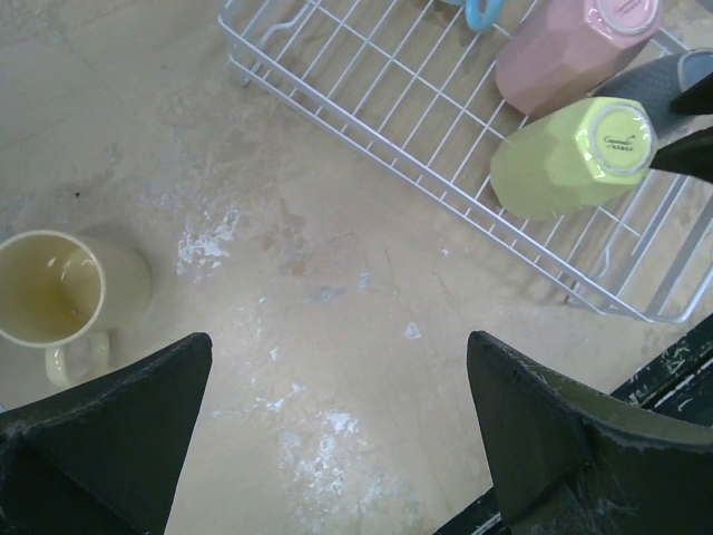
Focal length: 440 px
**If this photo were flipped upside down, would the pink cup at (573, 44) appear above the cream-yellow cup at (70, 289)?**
no

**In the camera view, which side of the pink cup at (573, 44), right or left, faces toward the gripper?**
left

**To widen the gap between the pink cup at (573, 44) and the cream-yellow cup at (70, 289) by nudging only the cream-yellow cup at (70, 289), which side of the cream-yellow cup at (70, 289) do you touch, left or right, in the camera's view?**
right

